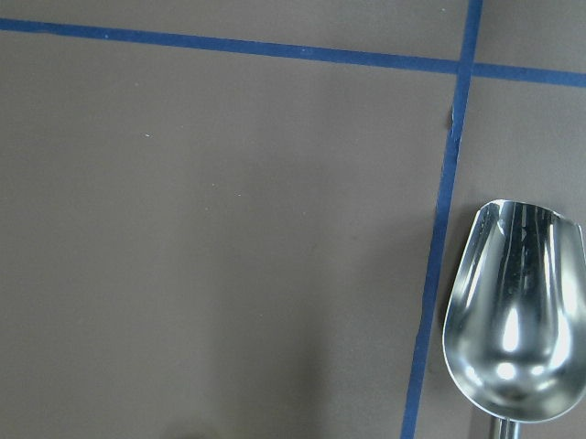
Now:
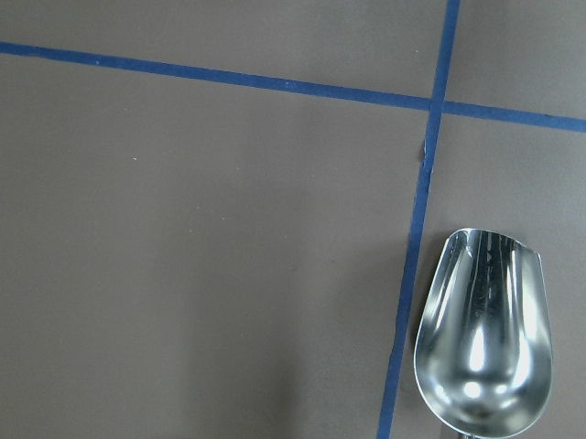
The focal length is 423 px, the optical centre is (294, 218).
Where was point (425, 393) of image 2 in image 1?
[455, 375]
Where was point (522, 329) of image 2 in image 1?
[561, 307]
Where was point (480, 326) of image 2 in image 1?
[514, 305]
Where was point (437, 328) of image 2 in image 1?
[467, 307]
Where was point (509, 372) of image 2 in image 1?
[546, 352]
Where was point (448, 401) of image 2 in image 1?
[479, 383]
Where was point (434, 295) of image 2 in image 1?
[464, 272]
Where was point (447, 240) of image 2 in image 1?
[477, 213]
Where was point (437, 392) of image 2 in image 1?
[467, 374]
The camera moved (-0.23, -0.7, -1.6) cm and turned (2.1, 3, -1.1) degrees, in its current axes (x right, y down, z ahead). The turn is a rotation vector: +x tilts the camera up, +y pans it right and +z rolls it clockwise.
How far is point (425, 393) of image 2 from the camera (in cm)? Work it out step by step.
Same point in image 1: (455, 375)
Lens distortion: small
With the camera's turn undone = (455, 375) rotated by (-2.1, -3, 1.1) degrees = (429, 393)
Disparity in x = 429 - 425 = 4 px, too small to triangulate
Depth ≈ 32.4 cm
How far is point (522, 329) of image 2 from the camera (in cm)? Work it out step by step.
Same point in image 1: (561, 307)
Lens distortion: small
With the camera's turn undone = (561, 307) rotated by (-2.1, -3, 1.1) degrees = (531, 325)
Disparity in x = 531 - 522 = 9 px, too small to triangulate
Depth ≈ 31.9 cm
